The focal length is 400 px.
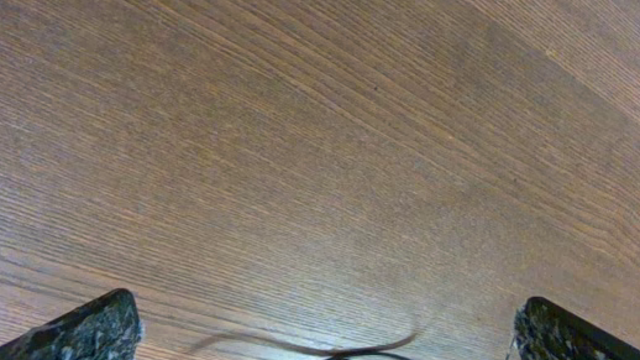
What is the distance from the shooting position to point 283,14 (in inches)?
9.05

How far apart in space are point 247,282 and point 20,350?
0.631 ft

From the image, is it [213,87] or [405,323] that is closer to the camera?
[213,87]

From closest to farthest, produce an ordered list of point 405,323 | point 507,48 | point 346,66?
point 346,66, point 507,48, point 405,323

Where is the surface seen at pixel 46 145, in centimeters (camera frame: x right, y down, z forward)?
(-14.3, -1.8, 21.4)

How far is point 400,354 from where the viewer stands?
296 mm

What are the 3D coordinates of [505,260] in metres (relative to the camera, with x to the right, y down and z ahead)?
(0.143, 0.062, 0.303)

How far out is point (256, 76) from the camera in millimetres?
233

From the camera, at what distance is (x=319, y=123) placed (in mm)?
247

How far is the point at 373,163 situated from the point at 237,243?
0.325 feet

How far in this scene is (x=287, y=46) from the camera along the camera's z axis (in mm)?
234

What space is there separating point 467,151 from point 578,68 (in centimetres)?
10.9

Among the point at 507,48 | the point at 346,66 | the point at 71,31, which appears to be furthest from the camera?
the point at 507,48

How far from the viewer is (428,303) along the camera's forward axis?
11.52 inches

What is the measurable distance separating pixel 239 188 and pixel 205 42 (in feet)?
0.278

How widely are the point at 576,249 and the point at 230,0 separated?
318mm

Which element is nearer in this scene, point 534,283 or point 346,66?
point 346,66

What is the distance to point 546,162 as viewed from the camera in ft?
0.968

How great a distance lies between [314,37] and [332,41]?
1.1cm

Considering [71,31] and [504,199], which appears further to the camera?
[504,199]

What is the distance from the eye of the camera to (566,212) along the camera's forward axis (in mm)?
309

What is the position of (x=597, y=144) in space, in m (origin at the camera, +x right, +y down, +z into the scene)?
(0.218, -0.028, 0.304)

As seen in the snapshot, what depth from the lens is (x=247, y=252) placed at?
0.252 meters
